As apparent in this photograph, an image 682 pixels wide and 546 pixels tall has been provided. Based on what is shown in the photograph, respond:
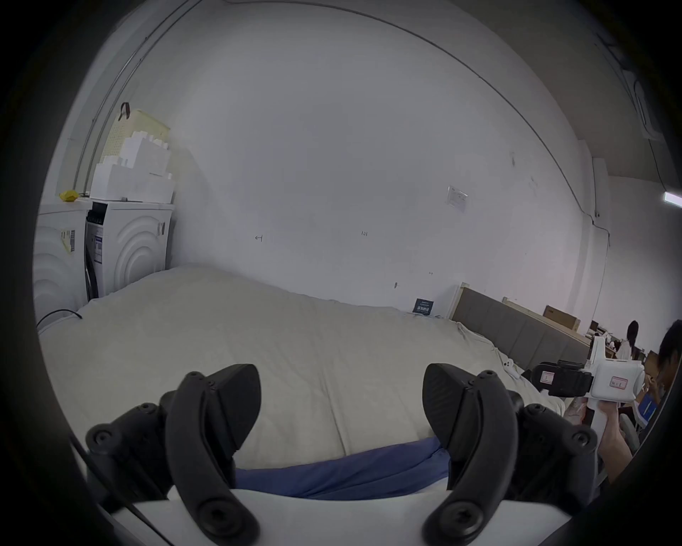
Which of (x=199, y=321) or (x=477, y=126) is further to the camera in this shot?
(x=477, y=126)

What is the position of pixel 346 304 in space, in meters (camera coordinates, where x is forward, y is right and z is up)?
(1.248, 0.029, -0.194)

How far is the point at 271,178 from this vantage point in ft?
3.63

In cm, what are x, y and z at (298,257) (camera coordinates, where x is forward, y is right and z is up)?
(124.7, -27.2, 9.9)

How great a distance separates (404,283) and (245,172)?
132.0 centimetres

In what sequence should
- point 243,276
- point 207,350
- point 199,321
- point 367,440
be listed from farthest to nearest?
point 243,276
point 199,321
point 207,350
point 367,440

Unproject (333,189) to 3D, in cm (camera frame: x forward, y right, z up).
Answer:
(119.4, -5.3, 52.9)

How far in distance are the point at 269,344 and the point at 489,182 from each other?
6.860 ft

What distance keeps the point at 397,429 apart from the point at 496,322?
1104mm

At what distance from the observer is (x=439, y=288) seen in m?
1.52

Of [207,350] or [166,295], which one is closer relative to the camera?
[207,350]

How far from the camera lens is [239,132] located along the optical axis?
98.1 centimetres

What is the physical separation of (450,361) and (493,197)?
62.65 inches

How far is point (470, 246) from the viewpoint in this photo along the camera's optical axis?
149.7cm

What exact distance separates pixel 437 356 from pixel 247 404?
3.092 feet

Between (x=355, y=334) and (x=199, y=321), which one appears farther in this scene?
(x=355, y=334)

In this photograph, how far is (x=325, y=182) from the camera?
3.853 ft

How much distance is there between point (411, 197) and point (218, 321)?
53.46 inches

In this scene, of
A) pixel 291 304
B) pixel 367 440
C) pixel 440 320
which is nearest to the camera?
pixel 367 440

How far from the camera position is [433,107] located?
3.839 feet

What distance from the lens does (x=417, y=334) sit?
3.376ft

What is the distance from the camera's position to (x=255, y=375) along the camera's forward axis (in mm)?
95

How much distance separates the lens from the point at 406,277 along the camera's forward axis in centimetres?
143.3
